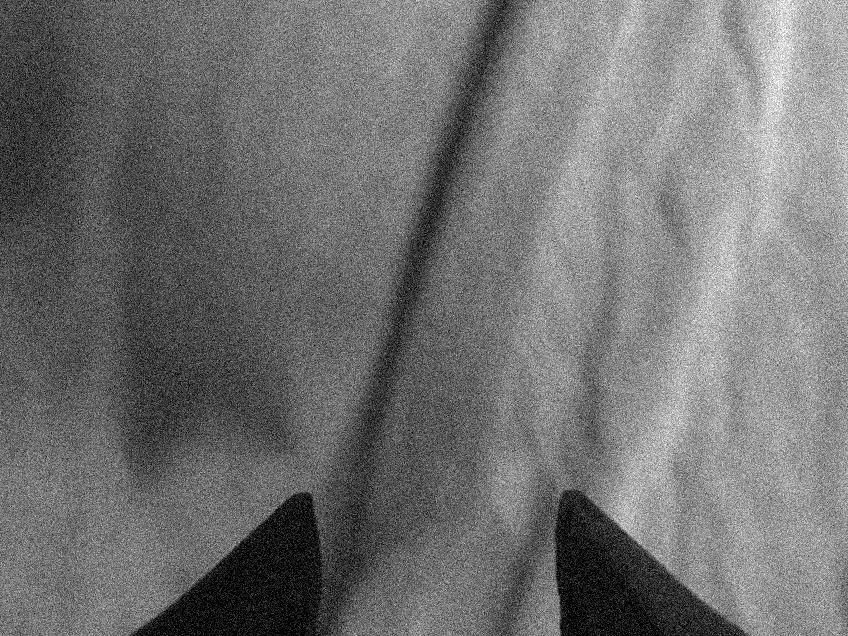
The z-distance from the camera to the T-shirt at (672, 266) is 10.5 cm.
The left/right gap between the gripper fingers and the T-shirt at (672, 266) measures 4.3 cm right.
